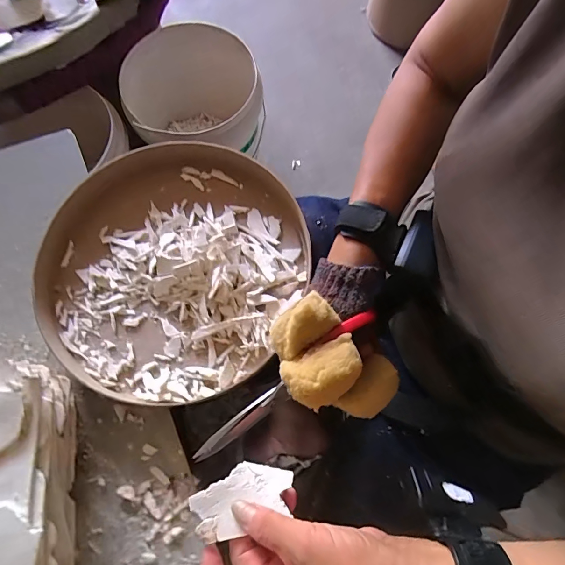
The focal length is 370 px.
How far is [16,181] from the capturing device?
0.481 metres

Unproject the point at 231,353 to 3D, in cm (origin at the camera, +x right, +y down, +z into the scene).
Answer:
(-5.7, 7.8, 41.2)

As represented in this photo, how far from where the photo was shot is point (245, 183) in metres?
0.469

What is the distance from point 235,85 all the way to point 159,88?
9.98 inches

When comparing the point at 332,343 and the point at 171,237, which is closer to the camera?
the point at 332,343

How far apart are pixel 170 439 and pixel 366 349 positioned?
0.233 metres

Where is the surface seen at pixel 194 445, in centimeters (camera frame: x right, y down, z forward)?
(-16.0, 29.4, 67.2)

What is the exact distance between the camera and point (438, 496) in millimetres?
270

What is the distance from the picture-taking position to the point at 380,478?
1.433 ft

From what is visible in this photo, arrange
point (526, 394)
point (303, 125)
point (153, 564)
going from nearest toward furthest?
point (526, 394), point (153, 564), point (303, 125)

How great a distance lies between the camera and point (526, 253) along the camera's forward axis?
0.677ft

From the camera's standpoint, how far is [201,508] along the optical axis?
10.57 inches

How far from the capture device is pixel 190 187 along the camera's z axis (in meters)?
0.473

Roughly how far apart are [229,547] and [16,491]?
183 millimetres

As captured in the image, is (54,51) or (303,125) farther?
(303,125)

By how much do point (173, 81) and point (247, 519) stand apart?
0.965 metres

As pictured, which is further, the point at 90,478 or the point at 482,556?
the point at 90,478

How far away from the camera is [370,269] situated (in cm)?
30.8

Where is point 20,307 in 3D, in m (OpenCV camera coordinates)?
(-0.313, 0.029, 0.443)

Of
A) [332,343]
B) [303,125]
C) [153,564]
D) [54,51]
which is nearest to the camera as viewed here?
[332,343]

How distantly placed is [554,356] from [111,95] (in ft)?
2.961

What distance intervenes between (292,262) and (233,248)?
0.071 m

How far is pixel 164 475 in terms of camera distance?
15.11 inches
